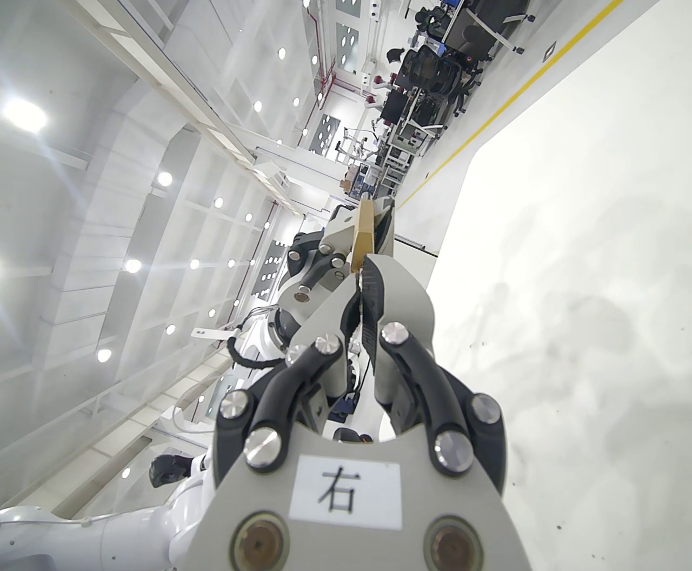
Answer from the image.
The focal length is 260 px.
**Question:** I want to know how far the spot at <426, 337> is from the camera. Give it in centimetres. A rough figure will do.
**Answer:** 9 cm.

**Question:** I want to know how far the padlock at <363, 228> is from the camera. Give it in centimetres. A rough figure will do.
**Answer:** 14 cm.

**Question:** I want to know how far the spot at <613, 121> is from the camera. Give it in centimetres. A rough figure will do.
**Answer:** 21 cm.

**Question:** I want to know how far the spot at <549, 109> is from the camera. Give it in centimetres. A rough figure will do.
**Answer:** 32 cm.

**Question:** I want to know how far the spot at <532, 430> is from the camera. Give it in centimetres. A rough figure will do.
**Answer:** 20 cm.

**Question:** I want to know how far the spot at <597, 93> is from the camera. Give it in centimetres. A rough figure will do.
**Answer:** 24 cm.

**Question:** How much larger is the depth of the spot at <519, 58> than that of the spot at <552, 48>? Give it in centimetres. A rough figure will do.
**Answer:** 55 cm.

